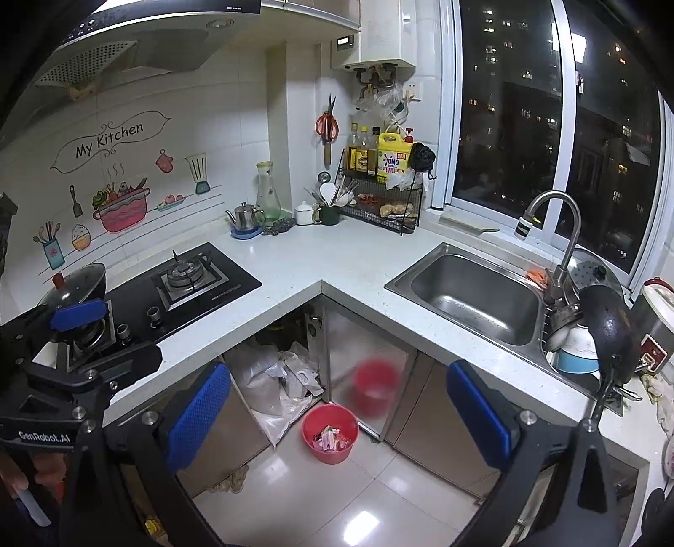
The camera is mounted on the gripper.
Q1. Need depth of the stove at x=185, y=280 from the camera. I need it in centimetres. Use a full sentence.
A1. The camera sees the stove at x=185, y=280 at a depth of 64 centimetres.

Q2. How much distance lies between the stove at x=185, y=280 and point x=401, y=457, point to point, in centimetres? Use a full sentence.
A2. Taking depth into account, the stove at x=185, y=280 and point x=401, y=457 are 108 centimetres apart.

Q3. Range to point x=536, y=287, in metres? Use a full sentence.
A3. Measured from the camera, point x=536, y=287 is 0.67 metres away.

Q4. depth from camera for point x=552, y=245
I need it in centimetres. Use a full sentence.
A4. Looking through the camera, point x=552, y=245 is about 72 centimetres away.

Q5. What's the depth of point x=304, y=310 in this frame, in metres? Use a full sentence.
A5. From the viewpoint of this photo, point x=304, y=310 is 0.86 metres away.

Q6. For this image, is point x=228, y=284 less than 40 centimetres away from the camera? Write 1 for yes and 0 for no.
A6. 0

